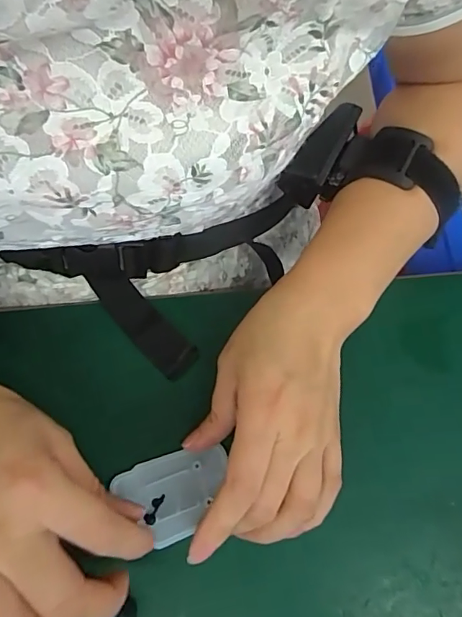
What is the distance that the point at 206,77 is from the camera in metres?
0.181

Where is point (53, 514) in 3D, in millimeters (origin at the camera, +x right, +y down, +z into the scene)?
(-74, 86, 202)

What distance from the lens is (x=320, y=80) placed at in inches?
7.25

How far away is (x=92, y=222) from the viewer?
20.6cm

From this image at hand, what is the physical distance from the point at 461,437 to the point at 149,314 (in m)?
0.204

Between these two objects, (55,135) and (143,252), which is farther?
(143,252)

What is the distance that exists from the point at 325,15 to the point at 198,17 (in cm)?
4.6

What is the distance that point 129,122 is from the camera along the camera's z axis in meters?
0.183

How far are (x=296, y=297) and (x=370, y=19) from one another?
0.426 ft

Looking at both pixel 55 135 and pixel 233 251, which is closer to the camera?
pixel 55 135

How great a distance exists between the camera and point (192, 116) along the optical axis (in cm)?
18.5

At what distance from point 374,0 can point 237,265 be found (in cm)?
21.7

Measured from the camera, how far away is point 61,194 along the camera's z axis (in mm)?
188

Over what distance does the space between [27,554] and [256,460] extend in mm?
103

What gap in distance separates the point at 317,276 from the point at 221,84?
0.114 metres

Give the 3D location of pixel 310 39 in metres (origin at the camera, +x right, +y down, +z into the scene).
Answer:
(0.029, -0.099, 0.177)

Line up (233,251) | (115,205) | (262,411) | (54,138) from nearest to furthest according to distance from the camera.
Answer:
(54,138) < (115,205) < (262,411) < (233,251)

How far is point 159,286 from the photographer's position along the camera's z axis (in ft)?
1.096

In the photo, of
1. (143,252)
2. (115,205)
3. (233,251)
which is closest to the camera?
(115,205)

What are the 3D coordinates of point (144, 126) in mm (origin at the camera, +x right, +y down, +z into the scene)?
(-33, -69, 183)

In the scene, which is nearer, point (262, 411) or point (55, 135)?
point (55, 135)

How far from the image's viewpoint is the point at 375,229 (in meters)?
0.267

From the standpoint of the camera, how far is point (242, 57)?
0.178 meters
